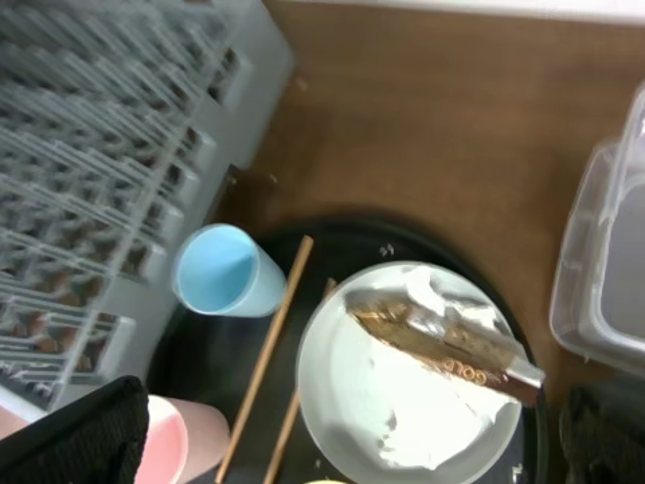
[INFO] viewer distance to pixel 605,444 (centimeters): 7.5
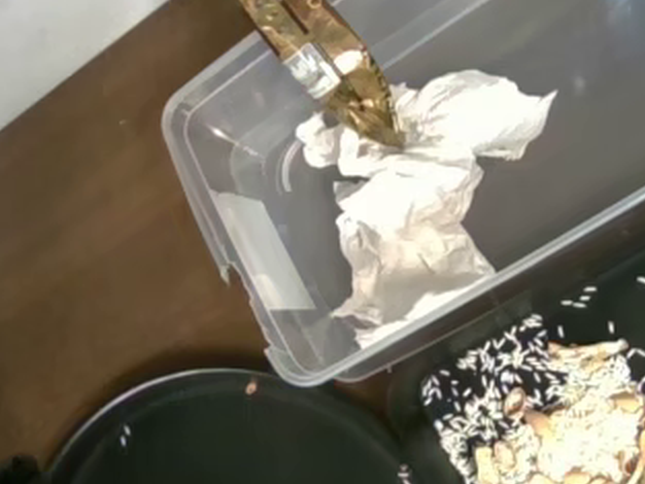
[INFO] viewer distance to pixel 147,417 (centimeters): 48.6
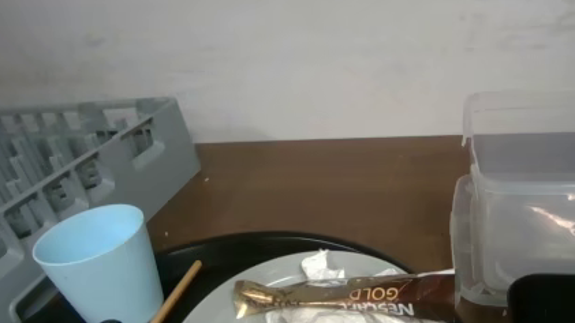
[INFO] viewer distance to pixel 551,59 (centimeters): 50.9
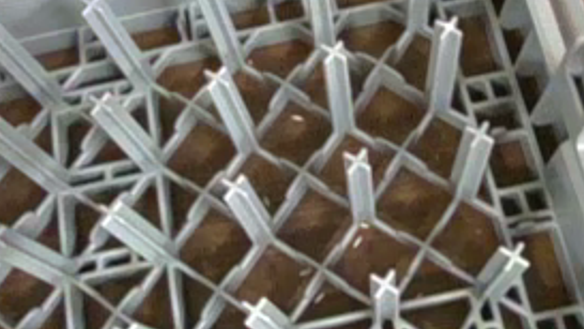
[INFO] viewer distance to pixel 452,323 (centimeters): 34.1
